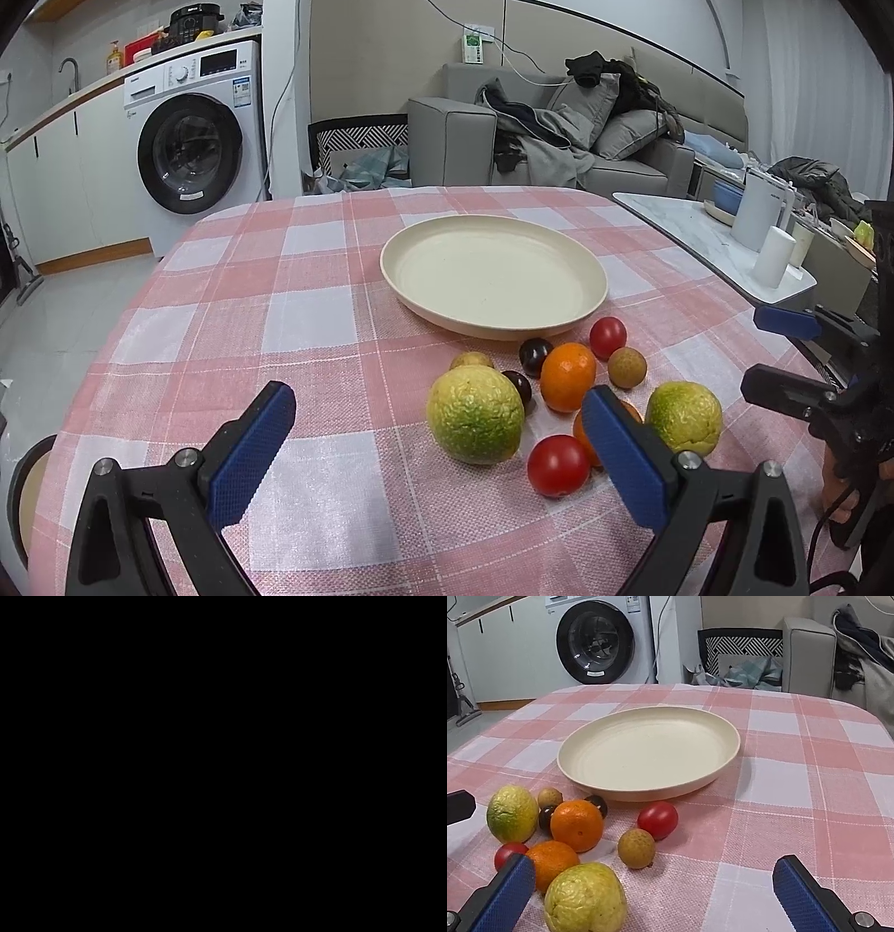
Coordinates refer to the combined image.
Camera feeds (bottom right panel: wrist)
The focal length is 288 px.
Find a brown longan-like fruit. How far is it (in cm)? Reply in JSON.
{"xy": [637, 848], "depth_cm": 18.7}
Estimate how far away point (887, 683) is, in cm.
77.6
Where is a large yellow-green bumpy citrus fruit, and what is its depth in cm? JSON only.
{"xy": [586, 906], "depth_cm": 12.8}
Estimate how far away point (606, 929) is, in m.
0.130
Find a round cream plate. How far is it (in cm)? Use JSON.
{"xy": [648, 754], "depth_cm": 32.5}
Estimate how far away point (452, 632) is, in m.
1.713
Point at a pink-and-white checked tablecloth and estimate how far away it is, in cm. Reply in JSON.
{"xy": [804, 828], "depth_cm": 21.0}
